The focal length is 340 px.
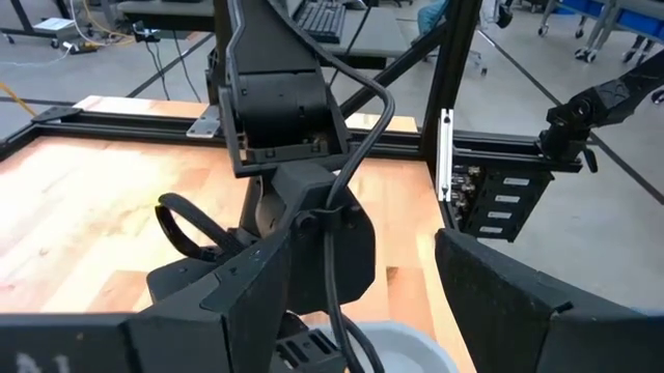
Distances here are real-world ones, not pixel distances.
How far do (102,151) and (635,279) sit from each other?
1.955 metres

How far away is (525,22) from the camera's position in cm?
500.1

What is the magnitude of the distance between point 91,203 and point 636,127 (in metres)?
3.429

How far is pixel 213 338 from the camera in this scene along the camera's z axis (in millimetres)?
53

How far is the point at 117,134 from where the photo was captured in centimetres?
61.8

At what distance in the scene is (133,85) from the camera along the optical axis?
113.32 inches

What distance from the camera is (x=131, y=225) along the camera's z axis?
1.504 ft

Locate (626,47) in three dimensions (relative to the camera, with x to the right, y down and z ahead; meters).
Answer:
(3.629, -1.787, 4.147)

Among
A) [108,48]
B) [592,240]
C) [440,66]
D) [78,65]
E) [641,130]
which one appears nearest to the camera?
[440,66]

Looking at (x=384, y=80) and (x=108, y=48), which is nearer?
(x=384, y=80)

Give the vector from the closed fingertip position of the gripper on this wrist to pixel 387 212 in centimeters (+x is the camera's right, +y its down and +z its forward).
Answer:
(6.8, 1.5, 39.4)

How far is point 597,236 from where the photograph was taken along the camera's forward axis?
1625 mm

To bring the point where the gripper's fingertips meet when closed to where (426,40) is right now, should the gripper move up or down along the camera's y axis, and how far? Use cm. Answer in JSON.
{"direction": "up", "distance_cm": 24.1}

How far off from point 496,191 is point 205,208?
51.2 cm

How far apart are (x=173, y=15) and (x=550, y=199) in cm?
194.2

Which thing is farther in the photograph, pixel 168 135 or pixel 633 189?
pixel 633 189

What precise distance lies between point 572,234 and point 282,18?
1.865 metres

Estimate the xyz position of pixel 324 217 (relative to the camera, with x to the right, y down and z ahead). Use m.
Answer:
(-0.005, 0.013, 0.169)

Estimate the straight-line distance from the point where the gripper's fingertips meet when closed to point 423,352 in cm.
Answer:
25.4

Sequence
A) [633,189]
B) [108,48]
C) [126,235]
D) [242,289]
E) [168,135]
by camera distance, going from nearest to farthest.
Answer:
[242,289] → [126,235] → [168,135] → [633,189] → [108,48]

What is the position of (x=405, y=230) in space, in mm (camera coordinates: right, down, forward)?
(99, 57, 475)

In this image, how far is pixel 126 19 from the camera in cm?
91.5

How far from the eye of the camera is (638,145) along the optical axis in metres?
2.348

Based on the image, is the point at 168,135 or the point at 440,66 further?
the point at 168,135

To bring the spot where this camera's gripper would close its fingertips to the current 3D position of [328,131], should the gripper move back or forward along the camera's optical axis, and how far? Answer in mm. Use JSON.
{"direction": "forward", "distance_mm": 120}

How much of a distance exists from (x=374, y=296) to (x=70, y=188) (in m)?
0.486

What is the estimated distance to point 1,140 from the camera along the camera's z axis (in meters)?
0.565
